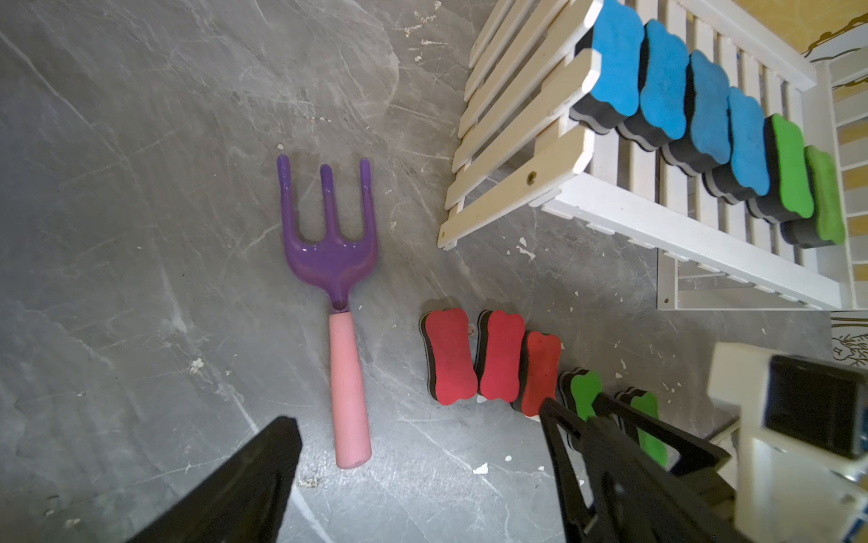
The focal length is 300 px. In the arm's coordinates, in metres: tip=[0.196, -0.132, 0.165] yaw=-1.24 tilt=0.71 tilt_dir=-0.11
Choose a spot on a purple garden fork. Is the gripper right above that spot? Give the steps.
Purple garden fork: at (345, 375)
Spot straight below the gripper: (367, 362)
Gap right in the picture ~ -0.019 m
Gap up in the picture ~ -0.006 m
Picture right, in the arm's axes = (cos(yaw), sin(yaw)) = (cos(-1.24), sin(-1.24)) = (0.325, -0.946)
Picture up, in the arm's axes = (-sin(yaw), cos(yaw)) = (0.946, 0.325)
Move = gap right * picture right + gap up * picture up = -0.019 * (0.325, -0.946) + (-0.006) * (0.946, 0.325) = (-0.012, 0.016) m
Goal = tip + move = (0.196, -0.132) + (-0.012, 0.016) = (0.184, -0.116) m
Distance to move = sqrt((-0.012)**2 + 0.016**2) = 0.02000 m
Lined up (within 0.02 m)? 0.02000 >= 0.02, so no
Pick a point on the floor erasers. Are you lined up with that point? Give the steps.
Floor erasers: at (499, 356)
Spot straight below the gripper: (367, 362)
Gap right in the picture ~ 0.110 m
Gap up in the picture ~ 0.001 m
Picture right, in the arm's axes = (cos(yaw), sin(yaw)) = (cos(-1.24), sin(-1.24)) = (0.325, -0.946)
Picture up, in the arm's axes = (-sin(yaw), cos(yaw)) = (0.946, 0.325)
Move = gap right * picture right + gap up * picture up = 0.110 * (0.325, -0.946) + 0.001 * (0.946, 0.325) = (0.037, -0.104) m
Goal = tip + move = (0.196, -0.132) + (0.037, -0.104) = (0.233, -0.236) m
Distance to move = sqrt(0.037**2 + (-0.104)**2) = 0.110 m
Lined up (within 0.02 m)? 0.110 >= 0.02, so no
